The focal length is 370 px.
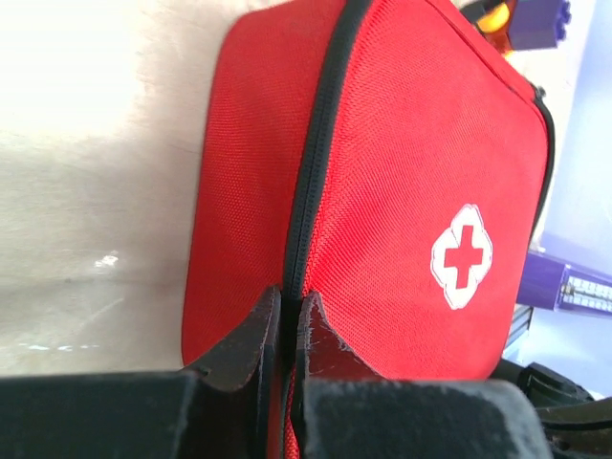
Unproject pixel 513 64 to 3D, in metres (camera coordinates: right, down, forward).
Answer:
(0.245, -0.204, 0.448)

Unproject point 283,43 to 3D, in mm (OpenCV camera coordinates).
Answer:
(-12, -77, 152)

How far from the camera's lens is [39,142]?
5.62 inches

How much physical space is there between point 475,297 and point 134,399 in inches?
9.59

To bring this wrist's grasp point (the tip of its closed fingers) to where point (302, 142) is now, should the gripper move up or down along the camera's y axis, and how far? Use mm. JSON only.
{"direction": "up", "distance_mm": 57}

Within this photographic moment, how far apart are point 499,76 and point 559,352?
746 mm

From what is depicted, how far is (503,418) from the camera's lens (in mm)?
31

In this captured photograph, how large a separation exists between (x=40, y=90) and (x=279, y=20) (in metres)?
0.098

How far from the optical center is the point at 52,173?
0.484 feet

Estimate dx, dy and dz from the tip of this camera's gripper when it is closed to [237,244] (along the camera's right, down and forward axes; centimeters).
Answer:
(-2.3, -2.0, 0.9)

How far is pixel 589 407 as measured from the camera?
28.0cm

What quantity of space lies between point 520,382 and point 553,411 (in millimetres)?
247

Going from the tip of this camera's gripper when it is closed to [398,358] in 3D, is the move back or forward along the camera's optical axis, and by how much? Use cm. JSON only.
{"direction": "forward", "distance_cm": 4.0}

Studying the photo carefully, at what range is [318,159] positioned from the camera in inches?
5.11

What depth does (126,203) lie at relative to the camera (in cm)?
17.0

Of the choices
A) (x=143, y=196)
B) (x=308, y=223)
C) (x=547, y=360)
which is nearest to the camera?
(x=308, y=223)

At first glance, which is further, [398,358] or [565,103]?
[565,103]

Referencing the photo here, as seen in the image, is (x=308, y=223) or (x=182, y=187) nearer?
(x=308, y=223)

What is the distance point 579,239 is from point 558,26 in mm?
513

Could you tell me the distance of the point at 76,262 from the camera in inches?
6.32

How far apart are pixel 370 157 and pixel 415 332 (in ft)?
0.326

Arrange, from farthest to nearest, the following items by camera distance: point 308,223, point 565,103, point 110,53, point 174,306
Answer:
1. point 565,103
2. point 174,306
3. point 110,53
4. point 308,223

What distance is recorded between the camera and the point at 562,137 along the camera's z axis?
27.04 inches

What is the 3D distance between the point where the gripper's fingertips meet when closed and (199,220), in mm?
63

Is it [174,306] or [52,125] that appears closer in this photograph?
[52,125]

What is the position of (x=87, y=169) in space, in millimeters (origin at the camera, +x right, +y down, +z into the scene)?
(-95, -27, 156)

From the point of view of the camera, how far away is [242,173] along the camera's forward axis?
0.157 m
